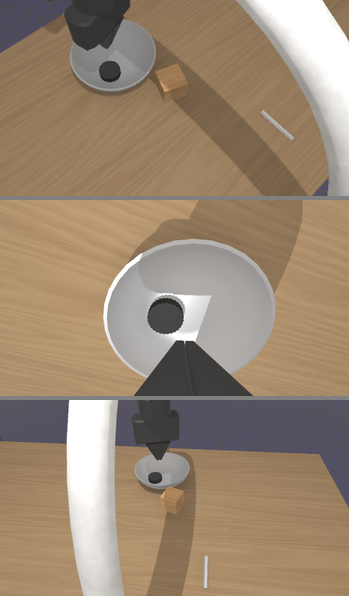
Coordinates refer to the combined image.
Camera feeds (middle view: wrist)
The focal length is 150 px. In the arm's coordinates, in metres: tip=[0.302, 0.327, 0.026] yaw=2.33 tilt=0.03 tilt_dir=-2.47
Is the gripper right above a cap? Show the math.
Cap: at (165, 316)
Going straight down, the gripper lands at: (180, 312)
Error right in the picture: about -0.016 m
Error up in the picture: about -0.004 m
Picture right, in the arm's axes = (cos(yaw), sin(yaw)) = (cos(2.33), sin(2.33)) = (-0.688, 0.725)
Picture up, in the arm's axes = (-sin(yaw), cos(yaw)) = (-0.725, -0.688)
Move = error right * picture right + error up * picture up = -0.016 * (-0.688, 0.725) + (-0.004) * (-0.725, -0.688) = (0.014, -0.009) m
Goal = tip + move = (0.302, 0.327) + (0.014, -0.009) = (0.316, 0.318) m
Distance to move = sqrt(0.014^2 + (-0.009)^2) = 0.017 m
Lined up (within 0.02 m)? 0.017 < 0.02, so yes
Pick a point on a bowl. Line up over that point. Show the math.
Bowl: at (205, 297)
Going straight down, the gripper lands at: (180, 312)
Error right in the picture: about 0.027 m
Error up in the picture: about 0.012 m
Picture right, in the arm's axes = (cos(yaw), sin(yaw)) = (cos(2.33), sin(2.33)) = (-0.688, 0.725)
Picture up, in the arm's axes = (-sin(yaw), cos(yaw)) = (-0.725, -0.688)
Move = error right * picture right + error up * picture up = 0.027 * (-0.688, 0.725) + 0.012 * (-0.725, -0.688) = (-0.027, 0.011) m
Goal = tip + move = (0.302, 0.327) + (-0.027, 0.011) = (0.275, 0.338) m
Distance to move = sqrt((-0.027)^2 + 0.011^2) = 0.029 m
Lined up before the move (within 0.02 m)? 0.029 >= 0.02, so no
